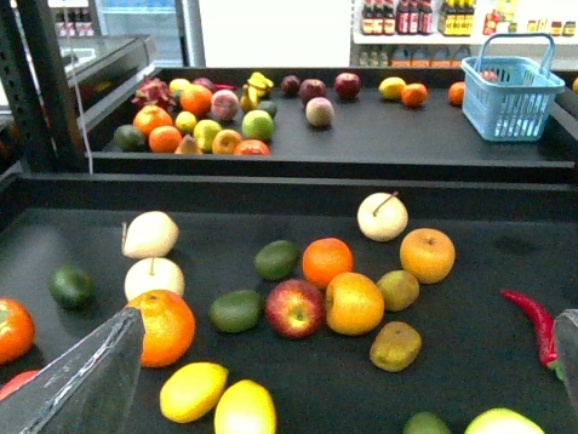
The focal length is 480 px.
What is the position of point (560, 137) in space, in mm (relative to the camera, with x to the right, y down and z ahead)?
(753, -221, 1305)

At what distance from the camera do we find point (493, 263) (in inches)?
31.75

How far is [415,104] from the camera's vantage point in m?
1.60

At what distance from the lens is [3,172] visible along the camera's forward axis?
108.8 centimetres

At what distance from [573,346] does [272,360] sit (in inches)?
22.60

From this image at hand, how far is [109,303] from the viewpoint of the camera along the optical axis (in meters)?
0.75

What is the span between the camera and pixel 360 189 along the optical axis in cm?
93.1

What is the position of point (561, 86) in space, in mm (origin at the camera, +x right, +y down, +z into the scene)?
(752, -360, 1296)

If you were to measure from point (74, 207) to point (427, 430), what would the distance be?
80.9cm

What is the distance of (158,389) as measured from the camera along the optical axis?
0.60 meters

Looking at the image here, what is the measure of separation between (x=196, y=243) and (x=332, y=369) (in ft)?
1.23

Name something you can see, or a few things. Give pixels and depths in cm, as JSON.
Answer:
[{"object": "lemon", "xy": [245, 420], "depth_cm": 51.2}, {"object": "black shelf", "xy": [525, 238], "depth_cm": 86.7}, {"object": "red chili", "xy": [543, 321], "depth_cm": 65.3}, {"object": "blue basket", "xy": [508, 100], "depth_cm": 130.8}]

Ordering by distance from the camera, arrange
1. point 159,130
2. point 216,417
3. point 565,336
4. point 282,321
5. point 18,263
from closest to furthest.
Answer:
point 565,336 → point 216,417 → point 282,321 → point 18,263 → point 159,130

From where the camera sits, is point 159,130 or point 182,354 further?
point 159,130

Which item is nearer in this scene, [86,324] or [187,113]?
[86,324]

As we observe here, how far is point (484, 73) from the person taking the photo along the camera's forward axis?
157.0cm

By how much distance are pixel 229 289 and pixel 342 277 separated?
0.19 metres

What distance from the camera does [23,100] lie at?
0.91 meters
